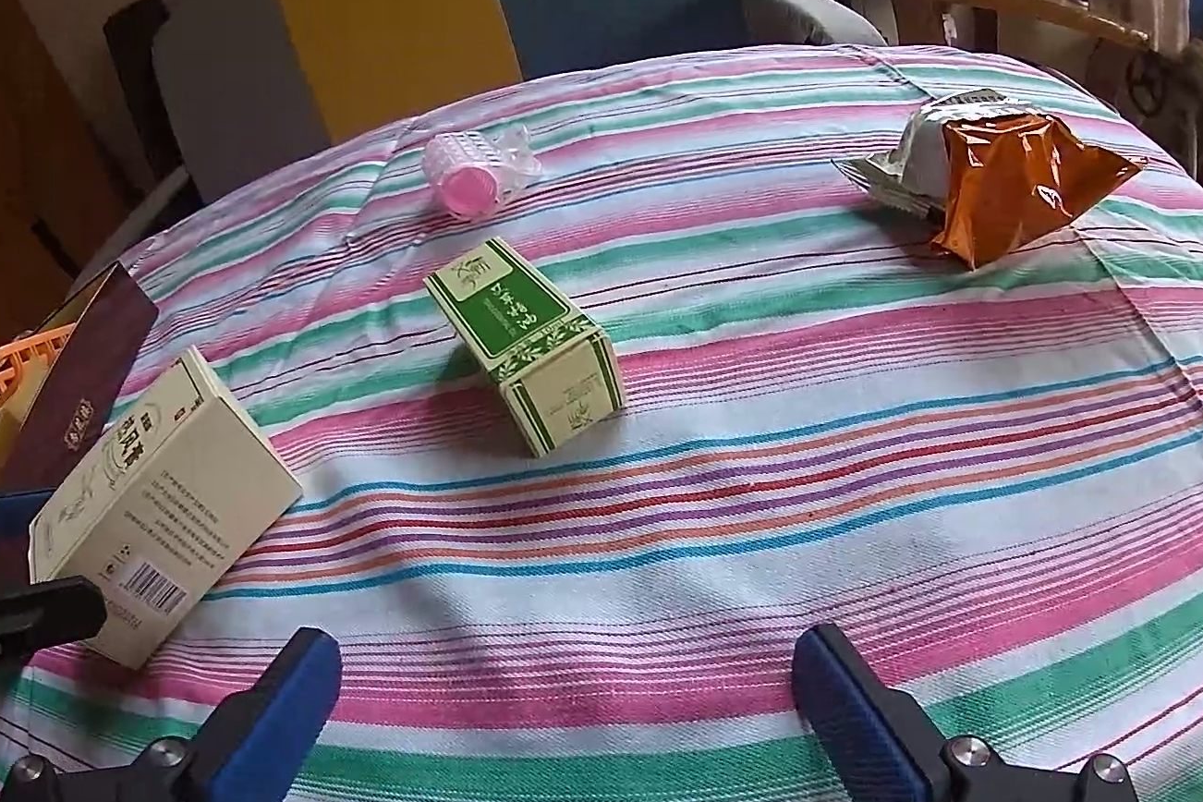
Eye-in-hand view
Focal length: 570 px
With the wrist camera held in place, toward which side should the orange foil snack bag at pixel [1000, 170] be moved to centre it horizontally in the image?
left

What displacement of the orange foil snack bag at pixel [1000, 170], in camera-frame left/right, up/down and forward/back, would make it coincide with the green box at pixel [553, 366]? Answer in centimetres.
left: 14.3 cm / down: 7.1 cm / forward: 1.3 cm

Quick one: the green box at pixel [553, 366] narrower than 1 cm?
no

